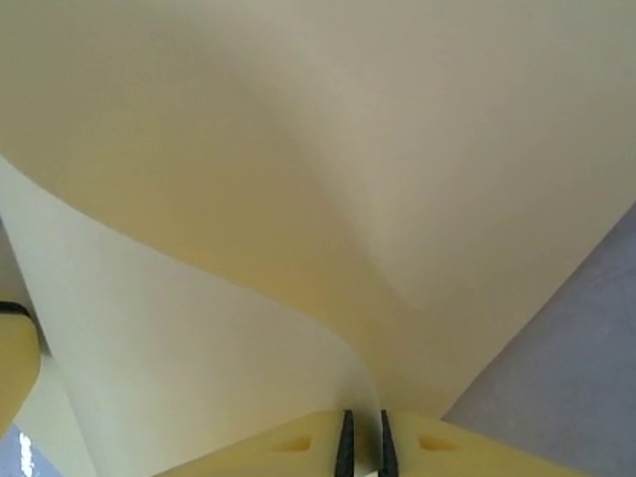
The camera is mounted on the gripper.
[request] The paper at pixel (334, 76) vs point (115, 247), which is nearer the lens?
[reply] The paper at pixel (334, 76), it seems.
[request] Does the camera see point (223, 296) at a greater distance than point (342, 2)? Write 1 for yes and 0 for no.
[reply] 1
[request] What distance is there between point (32, 86) and the paper at pixel (334, 76) in inches?
[reply] My estimate is 2.7 inches.
[request] Depth-wise, which is further back, point (32, 86) or point (343, 147)?
[reply] point (32, 86)
[request] More than 7 inches between the camera and point (453, 180)? Write 1 for yes and 0 for no.
[reply] 0
